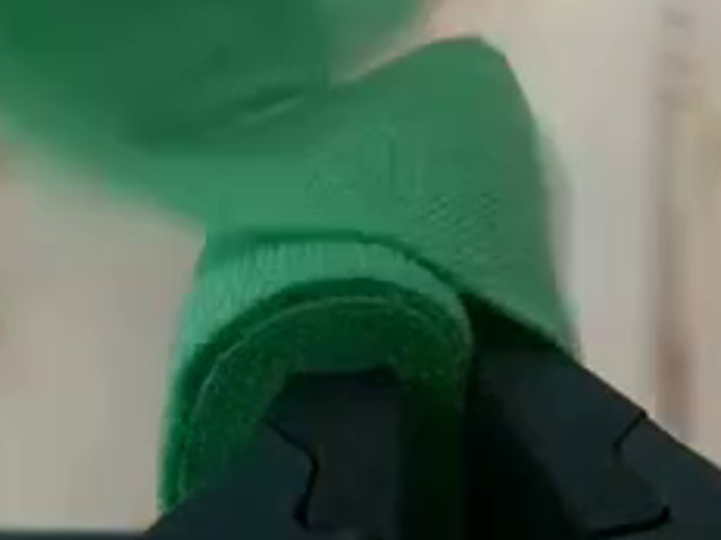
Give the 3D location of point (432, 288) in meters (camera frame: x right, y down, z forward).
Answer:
(0.006, 0.001, 0.087)

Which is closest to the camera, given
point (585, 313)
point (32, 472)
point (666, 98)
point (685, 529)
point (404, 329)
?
point (685, 529)

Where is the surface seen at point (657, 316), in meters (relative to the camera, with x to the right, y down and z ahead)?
(0.085, 0.013, 0.298)

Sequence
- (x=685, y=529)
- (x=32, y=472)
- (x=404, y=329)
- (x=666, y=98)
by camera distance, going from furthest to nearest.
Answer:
(x=666, y=98)
(x=32, y=472)
(x=404, y=329)
(x=685, y=529)

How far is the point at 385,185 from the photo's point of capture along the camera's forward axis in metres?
0.104

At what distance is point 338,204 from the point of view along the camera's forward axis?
9.8cm

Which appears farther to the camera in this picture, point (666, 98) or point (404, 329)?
point (666, 98)

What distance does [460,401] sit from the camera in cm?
8.5

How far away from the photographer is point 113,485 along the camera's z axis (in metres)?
0.263

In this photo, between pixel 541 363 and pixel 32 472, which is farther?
pixel 32 472

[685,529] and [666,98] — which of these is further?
[666,98]

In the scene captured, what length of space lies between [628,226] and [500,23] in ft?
0.347

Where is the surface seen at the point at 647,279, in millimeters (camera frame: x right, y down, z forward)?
(85, 2, 307)

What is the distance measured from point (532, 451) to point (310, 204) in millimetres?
38

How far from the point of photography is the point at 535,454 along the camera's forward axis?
0.071 m

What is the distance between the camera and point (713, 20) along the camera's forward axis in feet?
1.258

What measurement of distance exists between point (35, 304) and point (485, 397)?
0.242m

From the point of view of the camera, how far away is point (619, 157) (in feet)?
1.106

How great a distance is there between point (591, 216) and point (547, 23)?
98 millimetres

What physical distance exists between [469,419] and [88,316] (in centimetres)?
23.0

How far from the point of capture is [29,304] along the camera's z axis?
11.72 inches

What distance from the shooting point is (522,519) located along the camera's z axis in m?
0.071

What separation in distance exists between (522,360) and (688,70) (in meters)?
0.308
